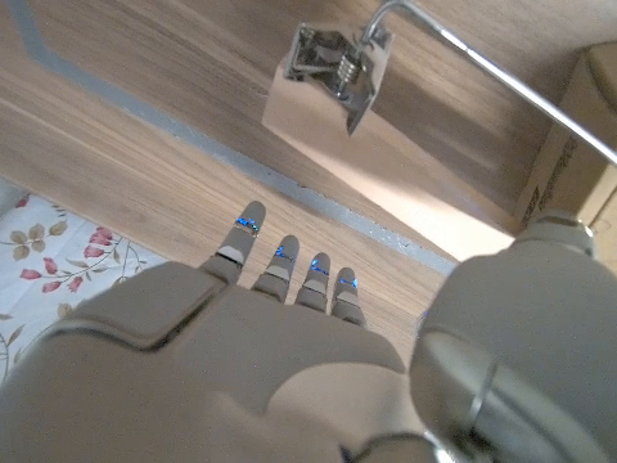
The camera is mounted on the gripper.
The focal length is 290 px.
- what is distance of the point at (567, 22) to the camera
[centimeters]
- 12.0 centimeters
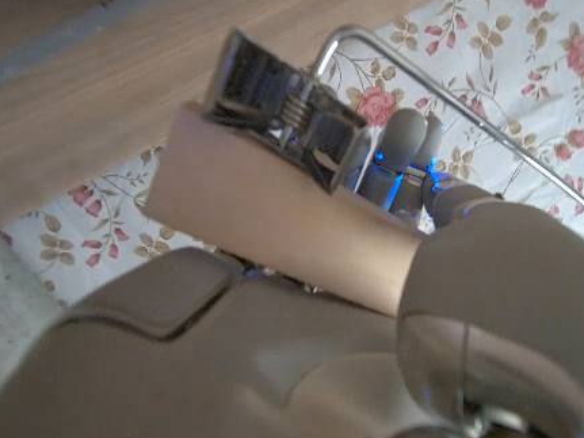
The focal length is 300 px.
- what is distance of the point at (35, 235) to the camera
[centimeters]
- 51.4 centimeters
